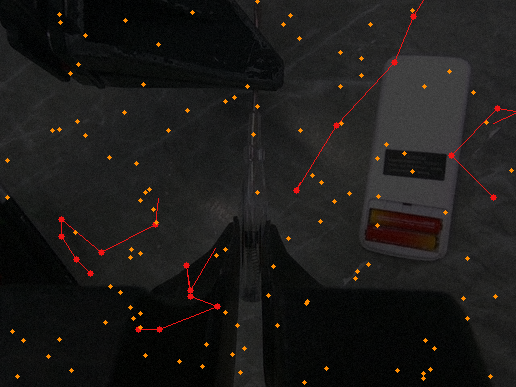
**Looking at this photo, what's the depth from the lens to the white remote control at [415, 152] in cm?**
20.3 centimetres

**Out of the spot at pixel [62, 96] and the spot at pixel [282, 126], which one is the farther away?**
the spot at pixel [62, 96]

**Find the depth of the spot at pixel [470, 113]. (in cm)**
21.4 centimetres

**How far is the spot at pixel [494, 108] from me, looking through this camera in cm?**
21.0 centimetres

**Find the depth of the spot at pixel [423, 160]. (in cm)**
20.2 centimetres

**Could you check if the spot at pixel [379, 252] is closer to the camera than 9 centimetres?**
no

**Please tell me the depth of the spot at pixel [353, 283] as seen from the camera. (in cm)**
22.4 centimetres

